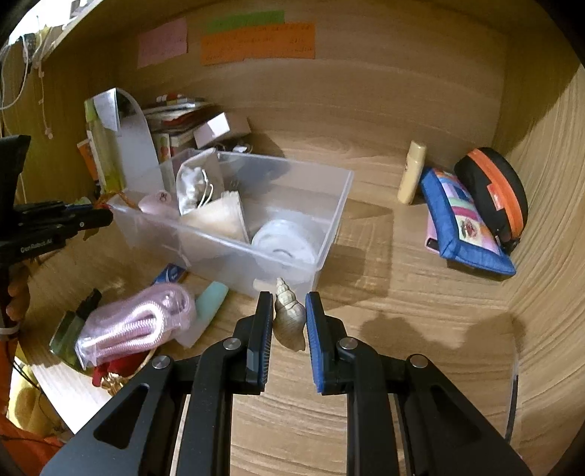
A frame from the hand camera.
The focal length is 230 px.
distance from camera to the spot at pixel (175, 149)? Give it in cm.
approx. 32.6 cm
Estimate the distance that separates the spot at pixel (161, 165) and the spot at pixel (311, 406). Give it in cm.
approx. 33.5 cm
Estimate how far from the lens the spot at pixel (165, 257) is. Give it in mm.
approx. 240 mm
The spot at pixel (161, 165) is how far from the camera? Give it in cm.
approx. 28.0 cm
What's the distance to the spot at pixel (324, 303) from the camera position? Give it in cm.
approx. 21.4 cm
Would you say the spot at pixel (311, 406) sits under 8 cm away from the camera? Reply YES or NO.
NO
